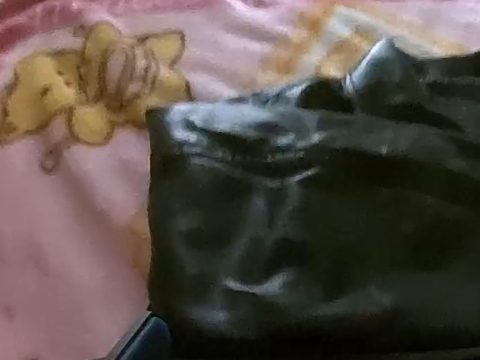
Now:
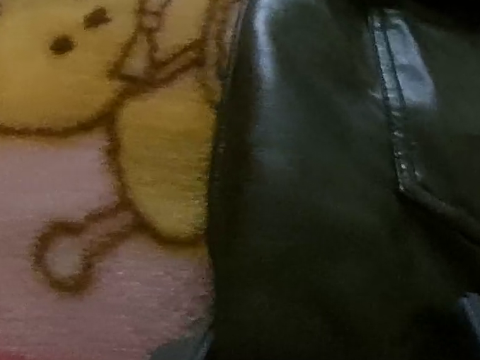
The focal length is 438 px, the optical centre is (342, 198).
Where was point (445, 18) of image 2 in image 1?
out of view
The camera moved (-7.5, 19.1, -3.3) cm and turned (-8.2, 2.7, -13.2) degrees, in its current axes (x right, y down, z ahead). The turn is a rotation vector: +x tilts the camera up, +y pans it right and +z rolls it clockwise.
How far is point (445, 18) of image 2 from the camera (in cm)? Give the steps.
Match in image 1: out of view, so can't triangulate
Depth ≈ 21.4 cm
